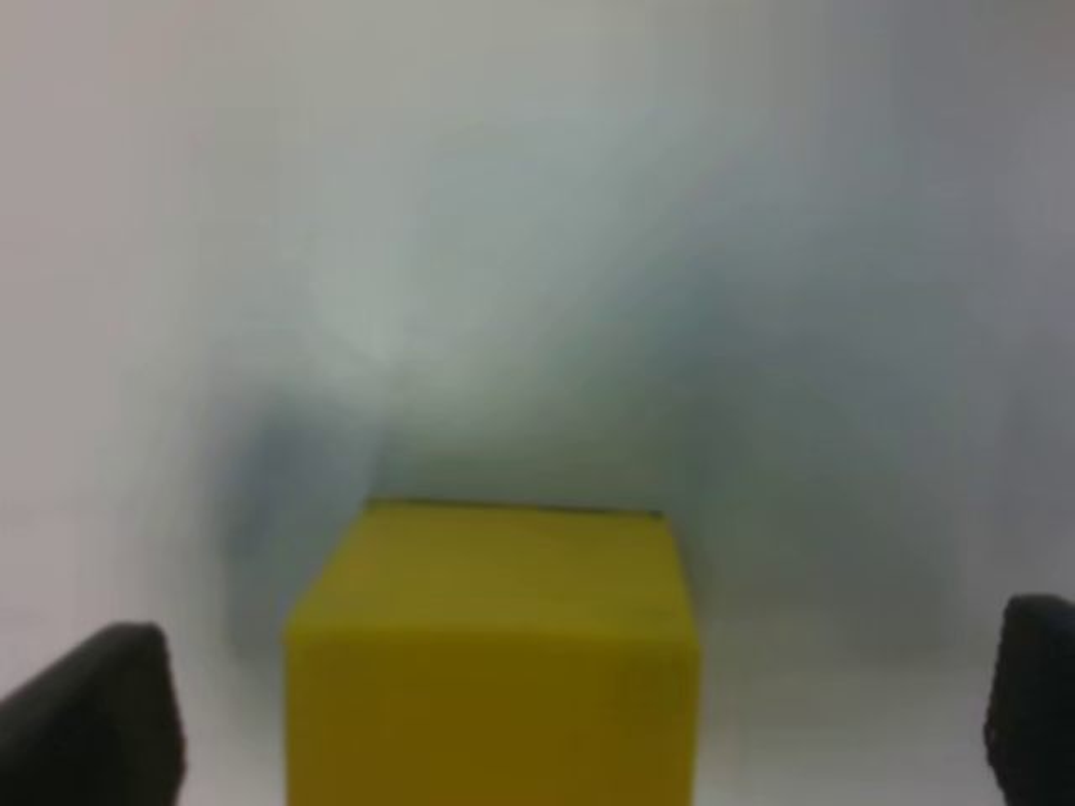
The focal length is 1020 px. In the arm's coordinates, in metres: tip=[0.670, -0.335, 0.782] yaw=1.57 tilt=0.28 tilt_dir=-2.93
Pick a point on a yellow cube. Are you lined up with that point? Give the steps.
Yellow cube: pixel (491, 645)
Spot straight below the gripper: (562, 659)
Offset right in the picture: about -0.006 m
Offset up in the picture: about 0.012 m
Picture right, in the arm's axes = (cos(yaw), sin(yaw)) = (cos(1.57), sin(1.57)) = (0.001, 1.000)
Picture up, in the arm's axes = (-sin(yaw), cos(yaw)) = (-1.000, 0.001)
Move = offset right * picture right + offset up * picture up = -0.006 * (0.001, 1.000) + 0.012 * (-1.000, 0.001) = (-0.012, -0.006) m
Goal = tip + move = (0.670, -0.335) + (-0.012, -0.006) = (0.658, -0.341) m
Distance to move = sqrt((-0.012)^2 + (-0.006)^2) = 0.013 m
Lined up (within 0.02 m)? 0.013 < 0.02, so yes
